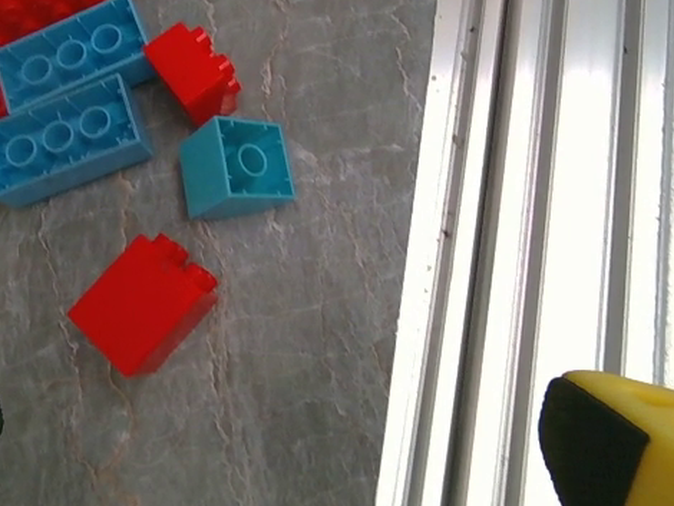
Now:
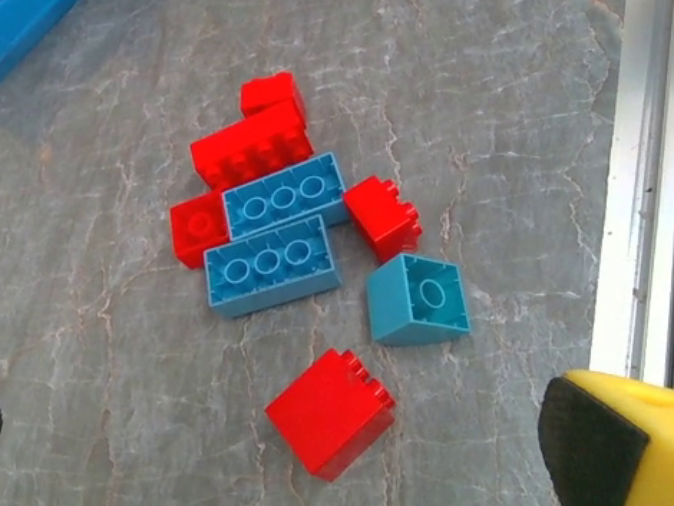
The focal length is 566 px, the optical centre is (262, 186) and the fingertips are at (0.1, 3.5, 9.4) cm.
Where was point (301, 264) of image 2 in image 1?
[101, 136]
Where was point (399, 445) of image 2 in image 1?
[224, 323]
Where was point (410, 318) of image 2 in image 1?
[228, 192]
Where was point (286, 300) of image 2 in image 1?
[87, 179]
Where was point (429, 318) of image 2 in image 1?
[249, 189]
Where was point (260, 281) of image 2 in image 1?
[53, 160]
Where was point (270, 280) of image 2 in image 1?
[65, 158]
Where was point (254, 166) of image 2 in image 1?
[32, 15]
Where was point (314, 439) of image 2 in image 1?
[131, 337]
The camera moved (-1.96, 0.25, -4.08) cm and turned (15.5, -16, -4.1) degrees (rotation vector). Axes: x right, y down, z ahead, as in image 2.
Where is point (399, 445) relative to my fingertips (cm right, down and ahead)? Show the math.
Match in image 1: (224, 323)
Lens distortion: small
Without the rotation = (224, 323) rotated by (-15.5, 16, 4.1) degrees = (372, 509)
Disparity in y = 509 − 445 = 64 px
Pixels from centre = 509 − 186 = 323 px
Depth = (focal length × move down − pixels from centre × move ahead) ÷ disparity = (566 × 0.25 − 323 × (-4.08)) ÷ 64 = (141.5 − (-1317.84)) ÷ 64 = 1459.34 ÷ 64 = 22.8 cm
Right of the camera = (x − centre x) × depth ÷ focal length = (399 − 262) × 22.8 ÷ 566 = 5.5 cm
Down from the camera = (y − centre y) × depth ÷ focal length = (445 − 186) × 22.8 ÷ 566 = 10.4 cm
Offset = (right, down, depth) − fingertips = (5.5, 10.4, 22.8) − (0.1, 3.5, 9.4) = (5.4, 6.9, 13.4) cm
Would the fingertips close on that exact spot? no
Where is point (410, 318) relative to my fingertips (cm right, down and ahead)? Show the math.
Match in image 1: (228, 192)
Lens distortion: small
Without the rotation = (228, 192) rotated by (-15.5, 16, 4.1) degrees = (385, 356)
Disparity in y = 356 − 318 = 38 px
Pixels from centre = 356 − 186 = 170 px
Depth = (focal length × move down − pixels from centre × move ahead) ÷ disparity = (566 × 0.25 − 170 × (-4.08)) ÷ 38 = (141.5 − (-693.6)) ÷ 38 = 835.1 ÷ 38 = 22.0 cm
Right of the camera = (x − centre x) × depth ÷ focal length = (410 − 262) × 22.0 ÷ 566 = 5.8 cm
Down from the camera = (y − centre y) × depth ÷ focal length = (318 − 186) × 22.0 ÷ 566 = 5.1 cm
Offset = (right, down, depth) − fingertips = (5.8, 5.1, 22.0) − (0.1, 3.5, 9.4) = (5.7, 1.6, 12.6) cm
Would the fingertips close on that exact spot? no
